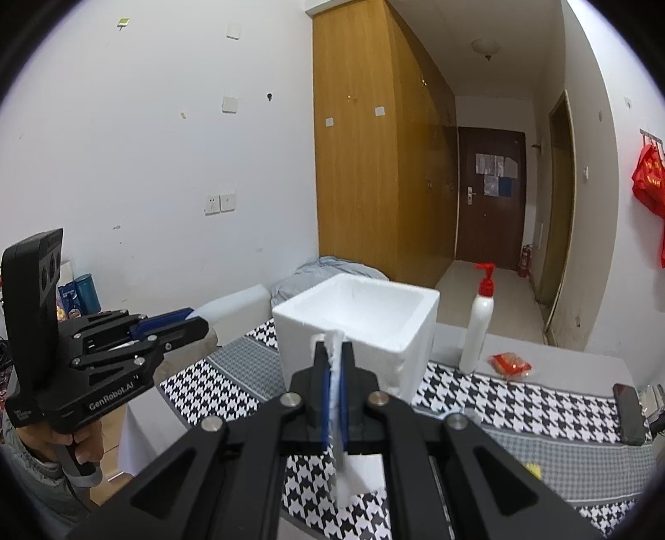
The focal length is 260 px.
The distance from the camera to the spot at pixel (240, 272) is 4.3 feet.
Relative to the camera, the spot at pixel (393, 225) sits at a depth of 4.9 feet.
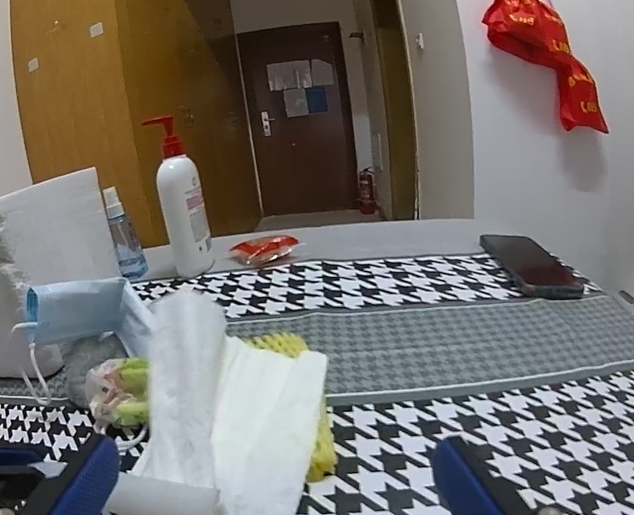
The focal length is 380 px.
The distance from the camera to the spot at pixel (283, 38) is 11.2 feet.
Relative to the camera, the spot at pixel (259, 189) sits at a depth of 13.0 feet.
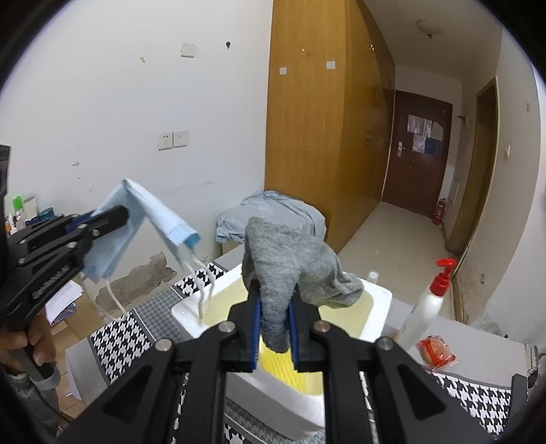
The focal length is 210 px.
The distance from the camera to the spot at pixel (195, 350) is 0.2 feet.
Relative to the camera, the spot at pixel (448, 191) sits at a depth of 8.3 feet.
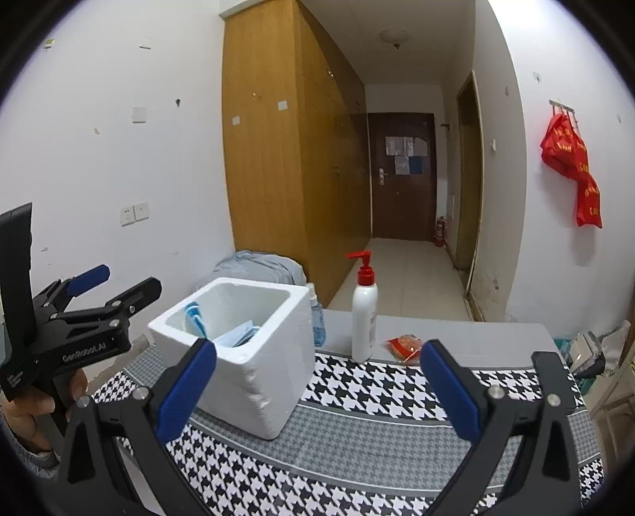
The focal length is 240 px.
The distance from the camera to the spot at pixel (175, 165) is 3.7 feet.
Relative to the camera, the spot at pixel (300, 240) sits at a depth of 5.1 feet.
